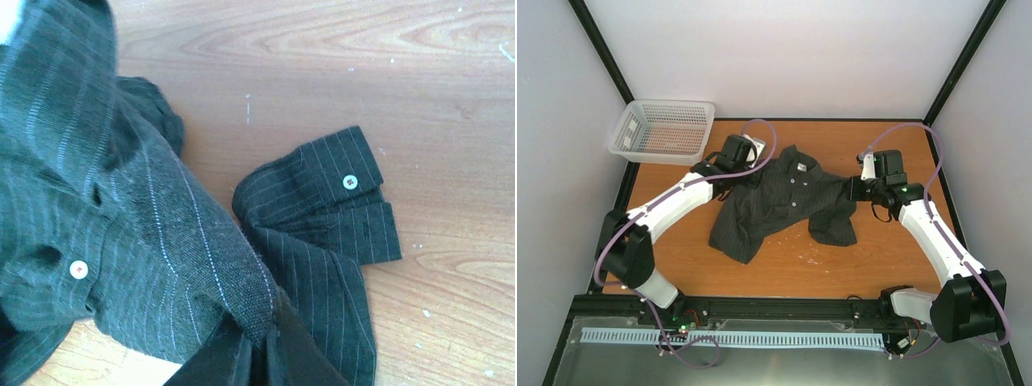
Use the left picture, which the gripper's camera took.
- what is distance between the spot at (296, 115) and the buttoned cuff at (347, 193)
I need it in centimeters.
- 9.2 cm
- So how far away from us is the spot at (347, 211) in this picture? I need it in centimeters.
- 25.2 cm
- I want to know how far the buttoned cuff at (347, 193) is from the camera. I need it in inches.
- 10.1 in
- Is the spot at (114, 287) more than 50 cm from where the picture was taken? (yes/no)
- no
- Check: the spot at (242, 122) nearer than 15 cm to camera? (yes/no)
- no
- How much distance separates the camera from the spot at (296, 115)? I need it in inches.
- 11.7 in
